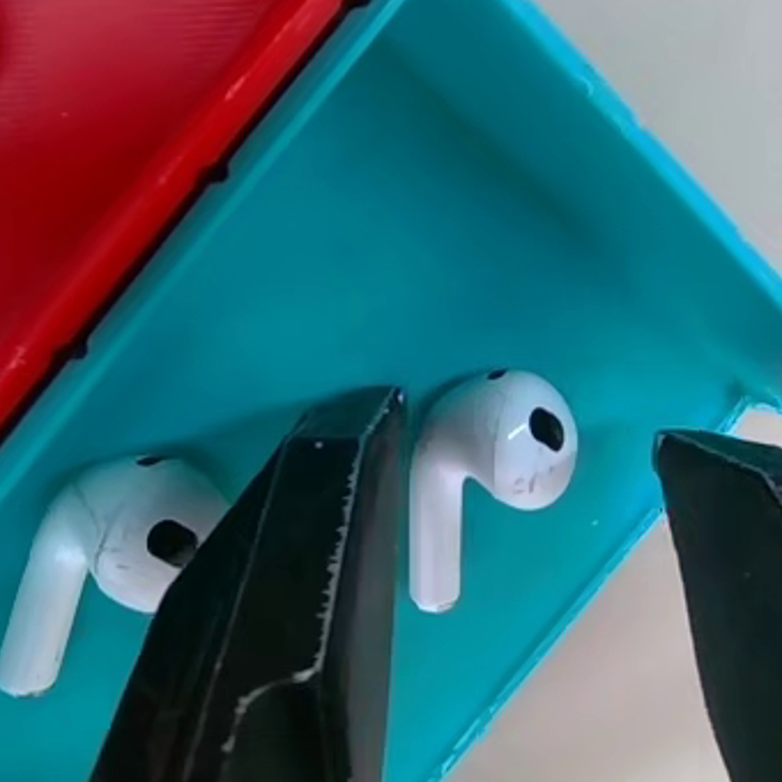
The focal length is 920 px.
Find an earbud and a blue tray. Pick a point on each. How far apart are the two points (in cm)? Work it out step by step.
Earbud: pixel (502, 433), depth ≈ 10.2 cm
Blue tray: pixel (445, 208), depth ≈ 10.4 cm
Offset across the image ≈ 2.6 cm
Depth offset = 10.4 - 10.2 = 0.2 cm
Distance = √(offset across the image² + depth offset²) = √(2.6² + 0.2²) = 2.6 cm
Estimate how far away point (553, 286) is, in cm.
11.2
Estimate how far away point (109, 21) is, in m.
0.084
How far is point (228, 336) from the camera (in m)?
0.098
